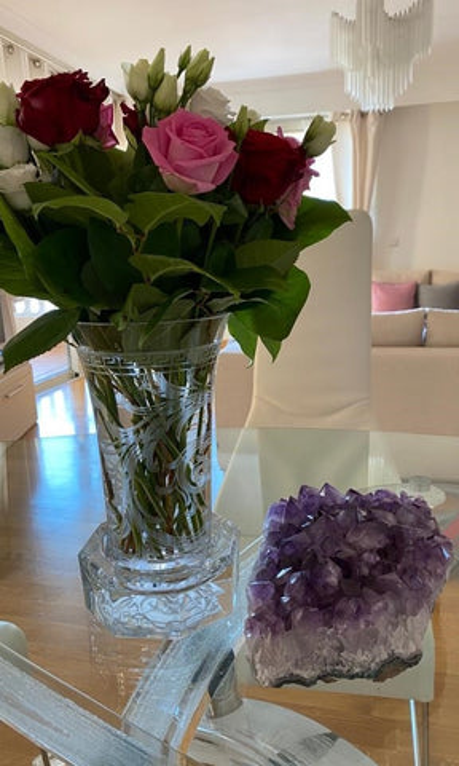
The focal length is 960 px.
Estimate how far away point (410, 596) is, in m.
0.854
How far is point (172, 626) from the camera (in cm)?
91.9
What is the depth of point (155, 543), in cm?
90.1
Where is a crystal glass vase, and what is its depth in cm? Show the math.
Pixel: (156, 479)
Edges: (147, 326), (160, 632)
Span in pixels = √((160 − 147)² + (632 − 326)²) = 306 px
Physical span ≈ 28.6 cm
Distance from the camera = focal length × physical span ÷ span in pixels = 960 × 28.6 ÷ 306 = 89.7 cm
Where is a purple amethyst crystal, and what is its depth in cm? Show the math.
Pixel: (343, 586)
Edges: (254, 672), (426, 503)
Span in pixels = √((426 − 254)² + (672 − 503)²) = 241 px
Physical span ≈ 21.6 cm
Distance from the camera = focal length × physical span ÷ span in pixels = 960 × 21.6 ÷ 241 = 86.0 cm
